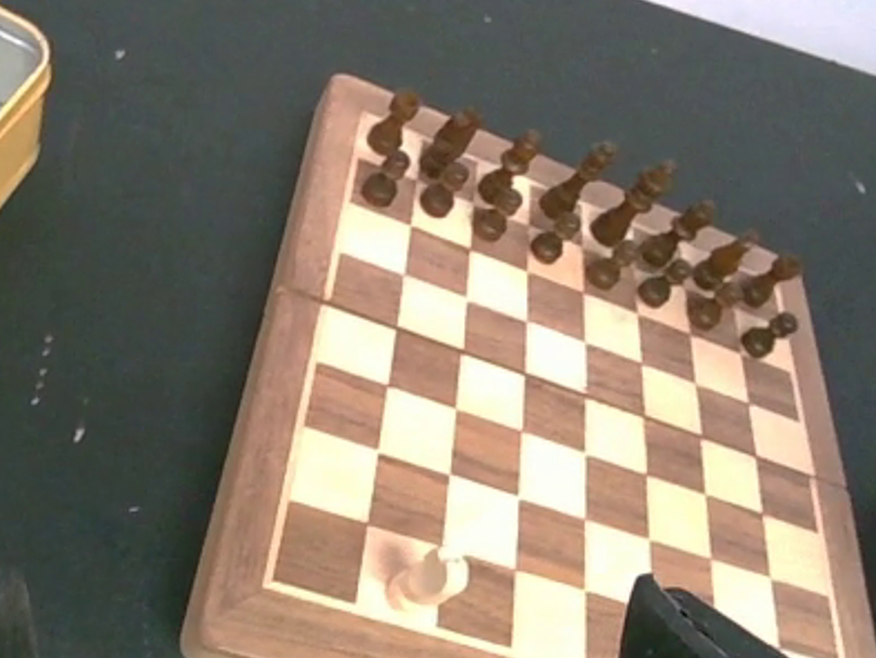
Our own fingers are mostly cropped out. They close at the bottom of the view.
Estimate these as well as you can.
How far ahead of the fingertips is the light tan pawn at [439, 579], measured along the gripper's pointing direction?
~14.7 centimeters.
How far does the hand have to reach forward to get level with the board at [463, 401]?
~24.1 centimeters.
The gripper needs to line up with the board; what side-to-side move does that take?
Right by 5.2 centimeters.
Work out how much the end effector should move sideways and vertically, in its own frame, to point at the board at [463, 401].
Right by 5.2 centimeters, then down by 11.0 centimeters.
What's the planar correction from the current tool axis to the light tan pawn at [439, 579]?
Right by 3.4 centimeters, then down by 12.2 centimeters.
